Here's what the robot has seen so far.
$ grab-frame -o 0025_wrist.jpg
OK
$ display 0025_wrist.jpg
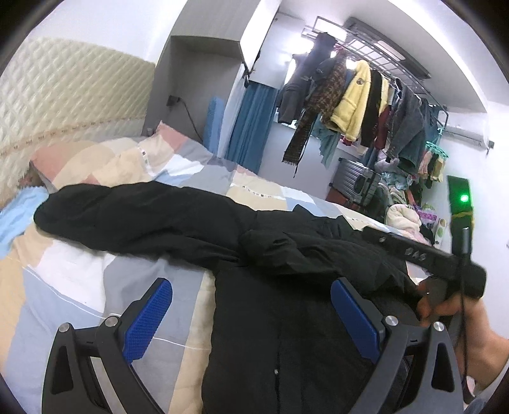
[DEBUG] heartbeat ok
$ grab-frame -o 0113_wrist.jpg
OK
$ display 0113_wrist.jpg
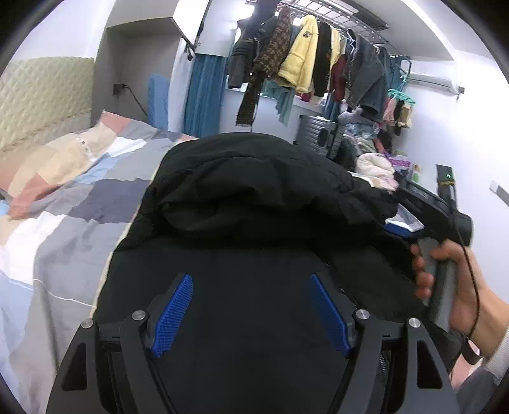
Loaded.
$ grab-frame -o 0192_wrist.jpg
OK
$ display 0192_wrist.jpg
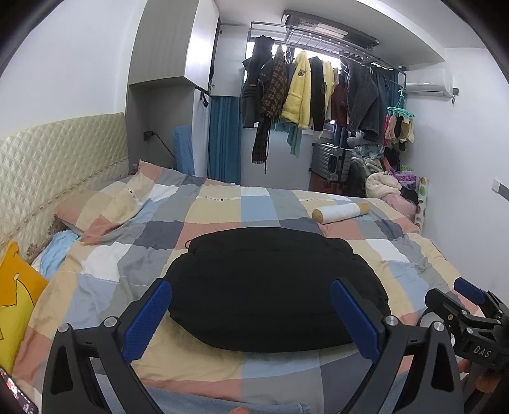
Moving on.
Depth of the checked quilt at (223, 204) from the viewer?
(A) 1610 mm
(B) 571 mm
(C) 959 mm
C
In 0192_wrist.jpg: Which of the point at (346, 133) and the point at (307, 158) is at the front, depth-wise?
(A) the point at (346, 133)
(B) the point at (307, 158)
A
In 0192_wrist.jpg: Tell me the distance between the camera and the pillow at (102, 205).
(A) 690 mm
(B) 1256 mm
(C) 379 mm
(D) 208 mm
A
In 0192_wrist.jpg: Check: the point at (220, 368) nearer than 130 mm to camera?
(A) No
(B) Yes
A
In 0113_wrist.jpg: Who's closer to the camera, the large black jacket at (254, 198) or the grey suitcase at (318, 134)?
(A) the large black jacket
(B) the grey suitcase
A
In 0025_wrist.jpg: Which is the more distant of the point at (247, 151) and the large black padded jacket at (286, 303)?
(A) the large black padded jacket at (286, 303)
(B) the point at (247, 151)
B
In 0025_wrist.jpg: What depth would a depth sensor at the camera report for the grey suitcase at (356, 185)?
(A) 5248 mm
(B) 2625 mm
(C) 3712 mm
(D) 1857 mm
D
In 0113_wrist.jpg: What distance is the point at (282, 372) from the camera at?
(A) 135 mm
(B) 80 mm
A
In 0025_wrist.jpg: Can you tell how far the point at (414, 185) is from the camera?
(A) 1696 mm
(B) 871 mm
A
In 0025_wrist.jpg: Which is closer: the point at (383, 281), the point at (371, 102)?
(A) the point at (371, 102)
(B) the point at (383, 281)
B
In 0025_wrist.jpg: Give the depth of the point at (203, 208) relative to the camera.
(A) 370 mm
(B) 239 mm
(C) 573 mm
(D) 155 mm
A
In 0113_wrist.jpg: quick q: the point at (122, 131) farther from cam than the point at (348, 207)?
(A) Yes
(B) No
A
